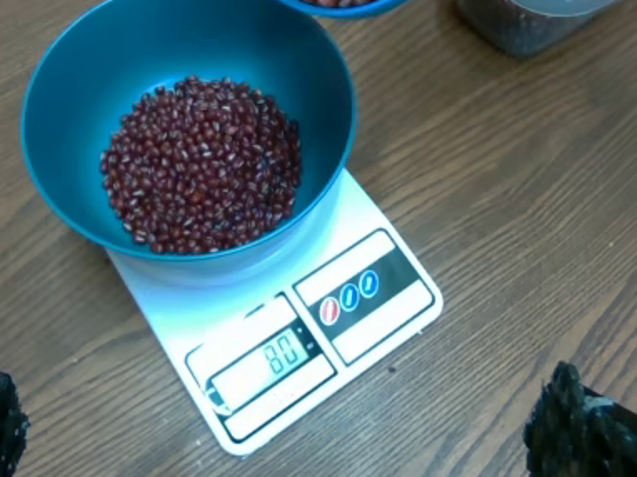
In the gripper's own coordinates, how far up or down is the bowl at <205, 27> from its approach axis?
The up/down offset of the bowl at <205, 27> from the tool axis, in the gripper's frame, is 2.9cm up.

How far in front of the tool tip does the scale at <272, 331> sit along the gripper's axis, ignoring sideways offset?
Counting only the direction the gripper points, the scale at <272, 331> is ahead of the jaw tips by 17.6cm.

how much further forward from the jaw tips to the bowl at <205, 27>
The forward offset of the bowl at <205, 27> from the gripper's fingertips along the tool axis is 27.0cm.

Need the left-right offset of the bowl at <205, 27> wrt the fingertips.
The left/right displacement of the bowl at <205, 27> relative to the tool tip is 4.8cm left.

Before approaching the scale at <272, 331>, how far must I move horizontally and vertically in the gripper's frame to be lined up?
The in-plane displacement from the gripper axis to the scale at <272, 331> amounts to 0.8cm left and 12.3cm down.

